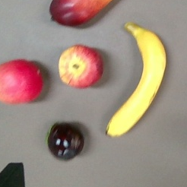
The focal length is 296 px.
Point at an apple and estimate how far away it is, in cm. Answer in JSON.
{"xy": [80, 67], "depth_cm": 44.7}
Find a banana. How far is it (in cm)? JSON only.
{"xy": [141, 80], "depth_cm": 47.5}
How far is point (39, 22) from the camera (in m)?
0.517
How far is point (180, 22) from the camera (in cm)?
49.4
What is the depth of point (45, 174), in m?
0.525
